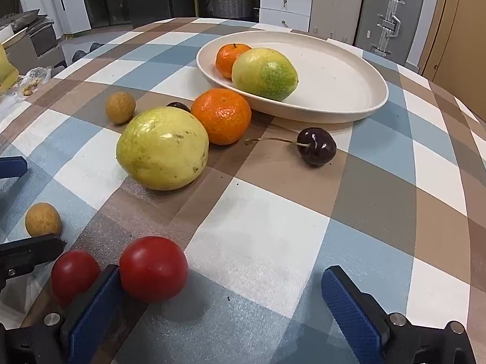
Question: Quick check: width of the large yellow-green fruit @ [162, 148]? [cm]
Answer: About 5.3cm across.

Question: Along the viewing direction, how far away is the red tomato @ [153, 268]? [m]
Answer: Looks like 0.107m.

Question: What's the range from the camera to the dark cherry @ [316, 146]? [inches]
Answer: It's 6.4in away.

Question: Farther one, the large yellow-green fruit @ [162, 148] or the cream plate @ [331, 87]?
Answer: The cream plate is farther.

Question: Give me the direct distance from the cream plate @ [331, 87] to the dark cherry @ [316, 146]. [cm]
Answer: Roughly 13.7cm.

